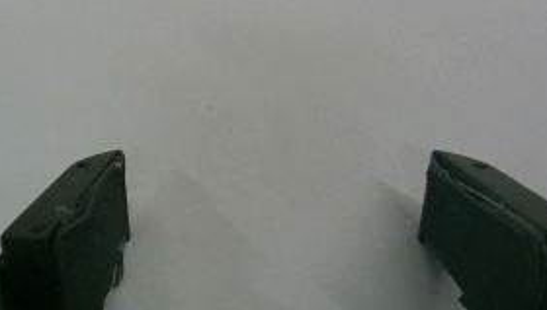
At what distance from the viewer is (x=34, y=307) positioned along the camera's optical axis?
5.9 centimetres

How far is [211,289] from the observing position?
10.2cm

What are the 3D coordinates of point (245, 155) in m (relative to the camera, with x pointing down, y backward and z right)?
(0.000, -0.119, -0.008)

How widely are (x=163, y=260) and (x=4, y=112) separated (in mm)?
67

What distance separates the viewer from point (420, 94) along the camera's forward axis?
133 millimetres

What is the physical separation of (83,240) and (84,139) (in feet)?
0.191

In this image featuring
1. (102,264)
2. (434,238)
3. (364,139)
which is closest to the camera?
(102,264)

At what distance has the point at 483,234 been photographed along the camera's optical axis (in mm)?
76

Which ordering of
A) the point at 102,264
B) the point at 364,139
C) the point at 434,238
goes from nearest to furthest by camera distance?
the point at 102,264 → the point at 434,238 → the point at 364,139

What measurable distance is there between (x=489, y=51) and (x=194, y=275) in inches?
4.62

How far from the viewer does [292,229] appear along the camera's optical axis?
111mm

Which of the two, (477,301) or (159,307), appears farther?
(159,307)

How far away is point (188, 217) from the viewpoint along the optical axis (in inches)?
4.29

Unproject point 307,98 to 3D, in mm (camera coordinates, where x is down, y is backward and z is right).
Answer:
(-17, -130, 10)

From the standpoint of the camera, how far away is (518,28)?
15.1 centimetres

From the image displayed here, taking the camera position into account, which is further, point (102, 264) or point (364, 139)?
point (364, 139)

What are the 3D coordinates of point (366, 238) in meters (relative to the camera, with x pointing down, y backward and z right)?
(0.022, -0.111, 0.024)

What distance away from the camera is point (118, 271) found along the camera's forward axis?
10.0cm

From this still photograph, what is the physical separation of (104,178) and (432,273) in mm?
82

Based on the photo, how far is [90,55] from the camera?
0.131 metres
